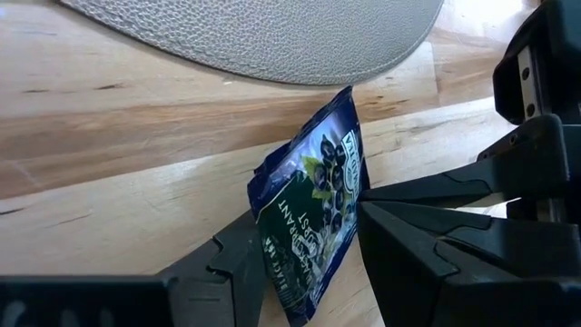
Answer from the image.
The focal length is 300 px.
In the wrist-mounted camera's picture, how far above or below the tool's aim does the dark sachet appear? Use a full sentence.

To bring the jaws onto the dark sachet vertically in the wrist view, the gripper should travel 1.3 centimeters up.

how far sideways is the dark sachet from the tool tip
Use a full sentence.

To be in line with the dark sachet, the fingertips should slide 0.5 centimeters to the left.

